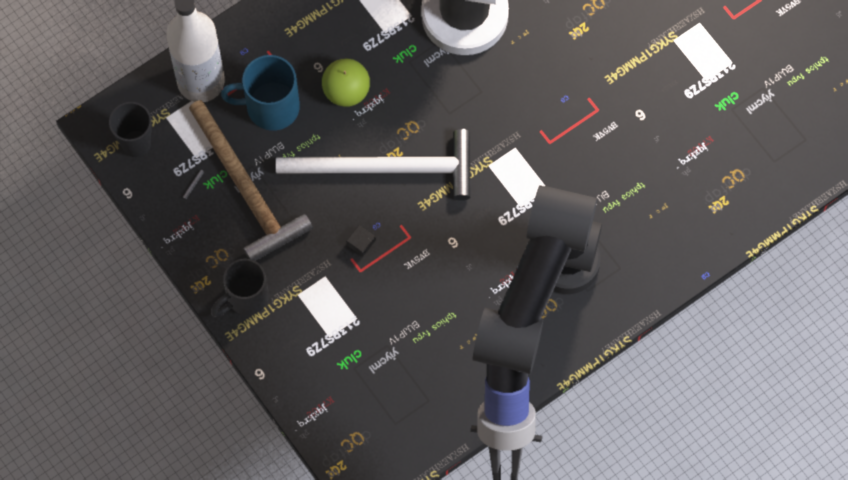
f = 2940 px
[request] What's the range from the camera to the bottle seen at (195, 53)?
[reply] about 450 cm
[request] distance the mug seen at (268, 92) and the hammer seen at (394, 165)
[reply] about 24 cm
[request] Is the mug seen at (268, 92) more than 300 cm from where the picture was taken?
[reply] yes
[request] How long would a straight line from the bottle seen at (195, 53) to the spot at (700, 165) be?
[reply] about 82 cm
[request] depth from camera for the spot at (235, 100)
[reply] about 465 cm
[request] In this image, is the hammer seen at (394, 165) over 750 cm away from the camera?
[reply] no
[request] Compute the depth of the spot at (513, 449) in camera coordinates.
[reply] about 416 cm
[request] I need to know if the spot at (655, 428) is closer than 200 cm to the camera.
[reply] no
